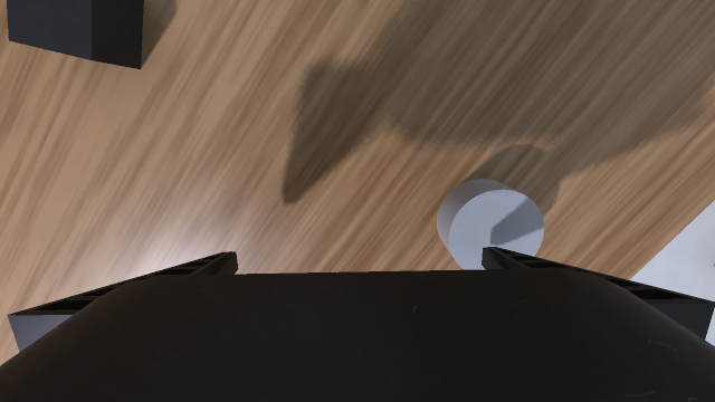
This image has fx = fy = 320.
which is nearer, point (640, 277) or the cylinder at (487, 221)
cylinder at (487, 221)

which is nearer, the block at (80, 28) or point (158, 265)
block at (80, 28)

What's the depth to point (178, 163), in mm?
147

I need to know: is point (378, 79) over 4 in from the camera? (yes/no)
yes

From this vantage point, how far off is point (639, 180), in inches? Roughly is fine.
6

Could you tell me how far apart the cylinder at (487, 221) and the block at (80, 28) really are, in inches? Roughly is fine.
6

